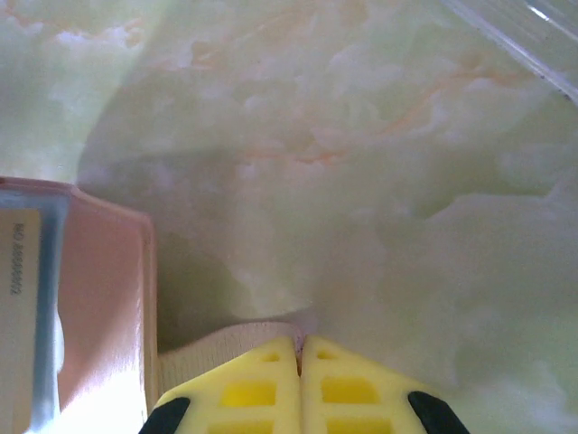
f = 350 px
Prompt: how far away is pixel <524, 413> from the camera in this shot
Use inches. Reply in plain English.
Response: Looking through the camera, pixel <524, 413> is about 3.4 inches away.

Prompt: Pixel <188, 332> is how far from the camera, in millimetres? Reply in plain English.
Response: Measured from the camera, pixel <188, 332> is 119 millimetres away.

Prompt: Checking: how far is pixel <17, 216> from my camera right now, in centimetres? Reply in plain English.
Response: The camera is separated from pixel <17, 216> by 11.0 centimetres.

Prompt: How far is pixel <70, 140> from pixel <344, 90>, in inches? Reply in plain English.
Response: The real-world distance between pixel <70, 140> and pixel <344, 90> is approximately 4.2 inches.

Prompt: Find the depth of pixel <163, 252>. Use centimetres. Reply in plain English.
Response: Pixel <163, 252> appears at a camera distance of 12.1 centimetres.

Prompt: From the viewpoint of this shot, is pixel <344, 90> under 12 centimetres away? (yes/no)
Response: Yes.

